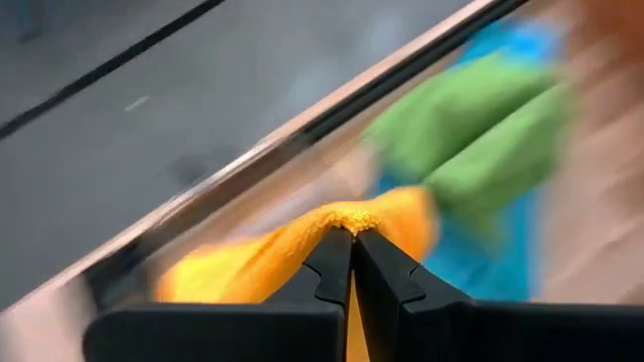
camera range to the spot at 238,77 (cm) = 152
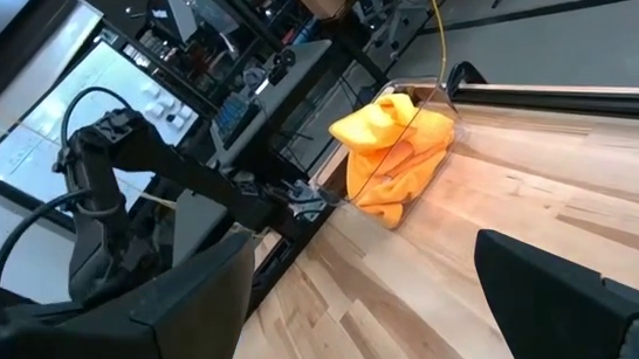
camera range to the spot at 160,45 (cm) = 331
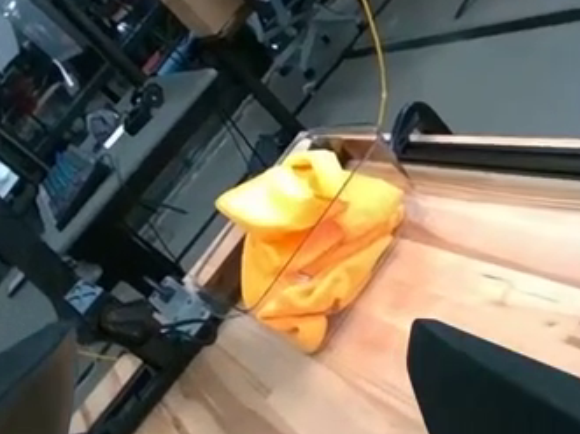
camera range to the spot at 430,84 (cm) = 267
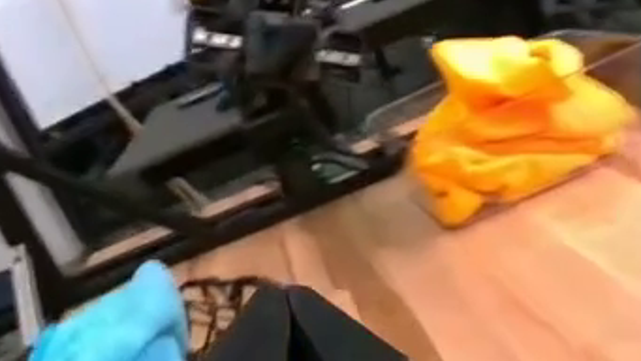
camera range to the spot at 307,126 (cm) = 77
